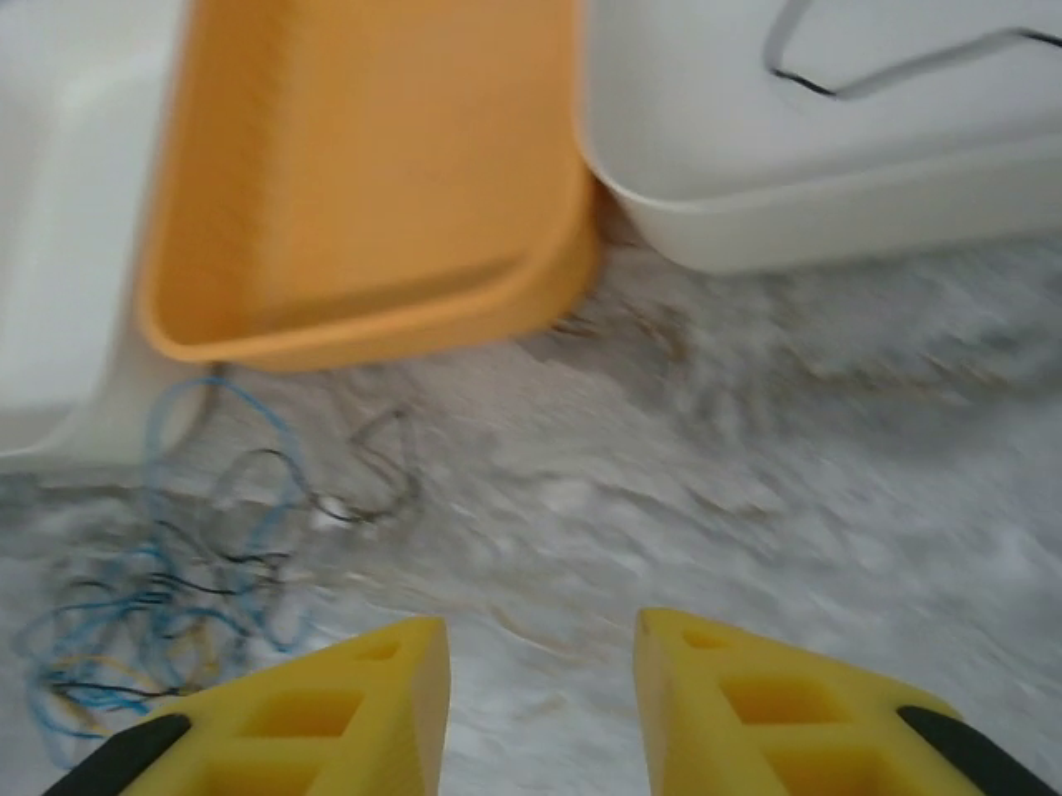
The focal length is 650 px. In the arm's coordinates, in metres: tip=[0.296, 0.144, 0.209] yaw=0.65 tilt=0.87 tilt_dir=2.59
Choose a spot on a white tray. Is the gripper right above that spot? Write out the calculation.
White tray: pixel (830, 216)
Where the gripper would land: (730, 637)
Offset right in the image ~ 0.061 m
Offset up in the image ~ 0.141 m
Image right, in the arm's axes = (cos(yaw), sin(yaw)) = (cos(0.65), sin(0.65)) = (0.796, 0.605)
Image up, in the arm's axes = (-sin(yaw), cos(yaw)) = (-0.605, 0.796)
Move = offset right * image right + offset up * image up = 0.061 * (0.796, 0.605) + 0.141 * (-0.605, 0.796) = (-0.037, 0.149) m
New position = tip + move = (0.296, 0.144) + (-0.037, 0.149) = (0.259, 0.293) m
Length of the move = sqrt((-0.037)**2 + 0.149**2) = 0.154 m
Lined up (within 0.02 m)? 0.154 >= 0.02, so no
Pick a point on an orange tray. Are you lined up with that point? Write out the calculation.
Orange tray: pixel (365, 183)
Where the gripper would land: (730, 637)
Offset right in the image ~ -0.181 m
Offset up in the image ~ 0.263 m
Image right, in the arm's axes = (cos(yaw), sin(yaw)) = (cos(0.65), sin(0.65)) = (0.796, 0.605)
Image up, in the arm's axes = (-sin(yaw), cos(yaw)) = (-0.605, 0.796)
Move = offset right * image right + offset up * image up = -0.181 * (0.796, 0.605) + 0.263 * (-0.605, 0.796) = (-0.303, 0.100) m
New position = tip + move = (0.296, 0.144) + (-0.303, 0.100) = (-0.007, 0.244) m
Length of the move = sqrt((-0.303)**2 + 0.100**2) = 0.319 m
Lined up (within 0.02 m)? 0.319 >= 0.02, so no
